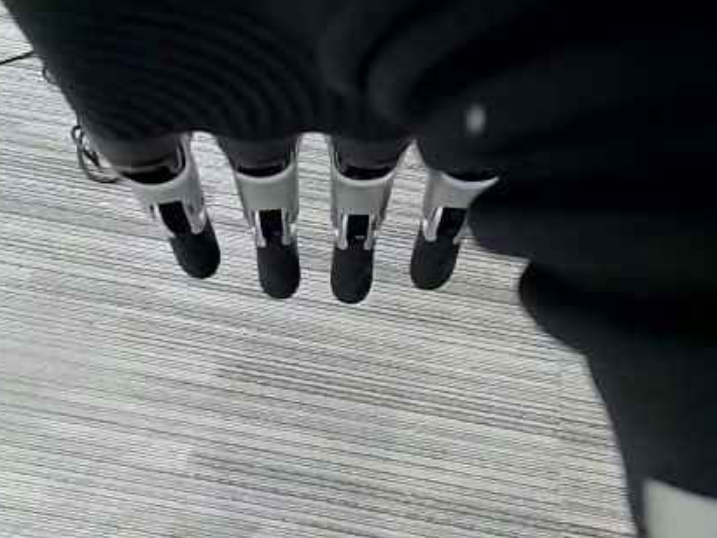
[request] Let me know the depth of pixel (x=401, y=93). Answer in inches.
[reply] 2.7 inches.
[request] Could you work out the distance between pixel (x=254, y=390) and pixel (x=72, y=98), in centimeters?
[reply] 51.7 centimeters
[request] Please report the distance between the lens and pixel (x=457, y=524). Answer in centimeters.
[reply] The camera is 52.4 centimeters from pixel (x=457, y=524).
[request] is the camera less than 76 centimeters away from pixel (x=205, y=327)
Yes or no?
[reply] yes
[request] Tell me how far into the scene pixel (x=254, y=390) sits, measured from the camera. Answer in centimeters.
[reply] I'd say 57.0 centimeters.
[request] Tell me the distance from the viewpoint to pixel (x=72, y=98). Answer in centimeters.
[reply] I'd estimate 8.1 centimeters.
